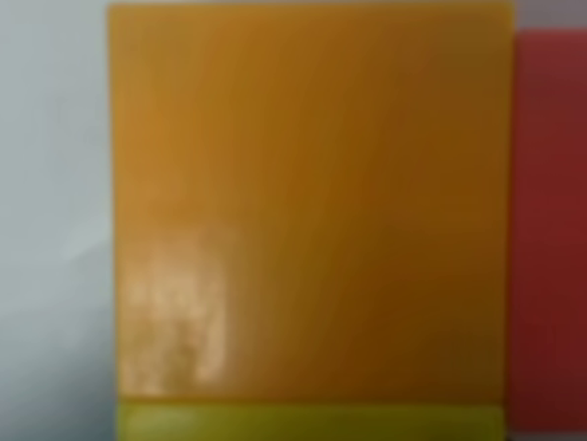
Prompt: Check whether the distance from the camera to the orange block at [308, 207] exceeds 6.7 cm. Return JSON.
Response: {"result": true}

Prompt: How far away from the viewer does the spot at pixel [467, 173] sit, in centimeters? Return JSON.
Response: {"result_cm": 9.3}

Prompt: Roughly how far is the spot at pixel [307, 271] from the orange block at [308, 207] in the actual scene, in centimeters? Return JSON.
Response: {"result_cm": 0.8}

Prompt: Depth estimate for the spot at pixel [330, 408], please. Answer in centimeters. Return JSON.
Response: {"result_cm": 9.5}

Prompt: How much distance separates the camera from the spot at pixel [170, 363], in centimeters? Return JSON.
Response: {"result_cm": 9.5}

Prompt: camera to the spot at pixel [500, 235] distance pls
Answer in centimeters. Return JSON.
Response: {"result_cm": 9.4}

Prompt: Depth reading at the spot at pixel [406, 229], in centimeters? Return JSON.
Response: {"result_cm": 9.4}

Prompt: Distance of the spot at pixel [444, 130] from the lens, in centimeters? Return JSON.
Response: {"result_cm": 9.2}

